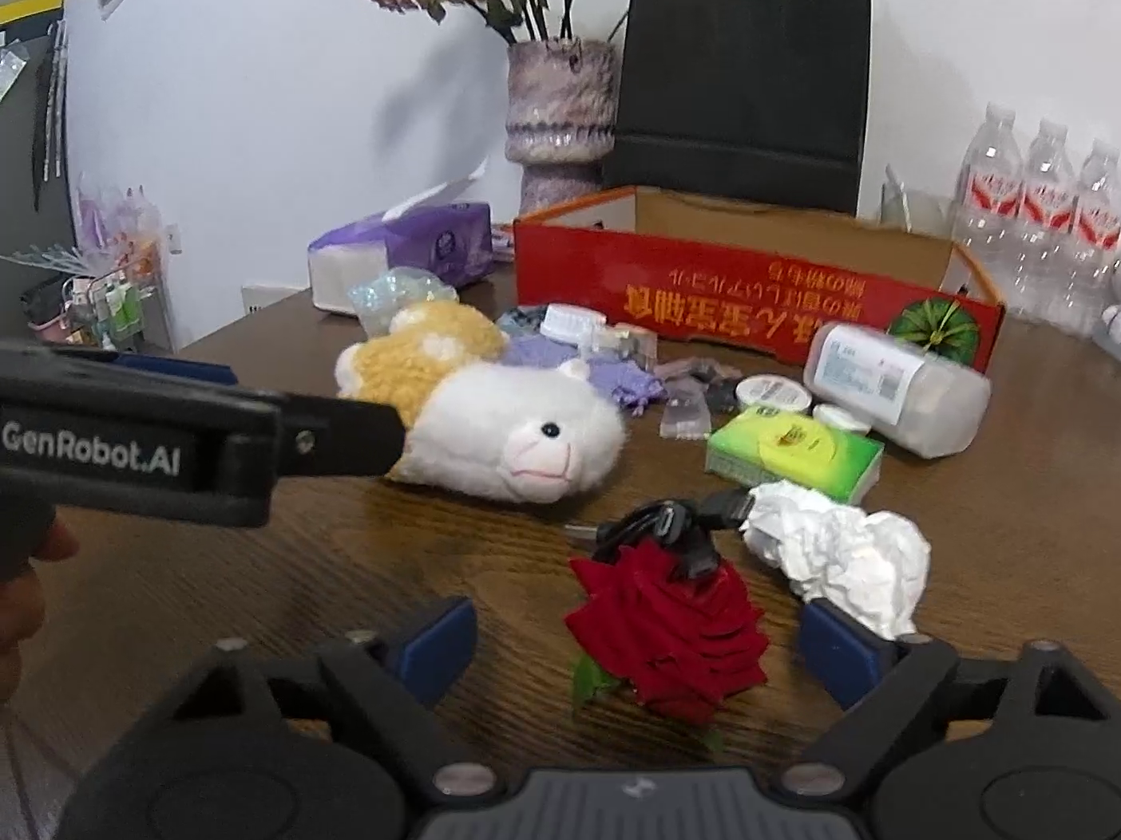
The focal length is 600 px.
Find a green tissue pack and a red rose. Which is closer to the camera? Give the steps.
Green tissue pack: at (765, 446), depth ≈ 24.3 cm
Red rose: at (689, 644), depth ≈ 14.3 cm
Depths: 14.3 < 24.3
Closer to the camera: red rose
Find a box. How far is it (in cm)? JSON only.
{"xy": [685, 266], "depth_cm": 35.6}
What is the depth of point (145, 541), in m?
0.20
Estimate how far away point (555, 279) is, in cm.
39.5
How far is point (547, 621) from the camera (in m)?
0.19
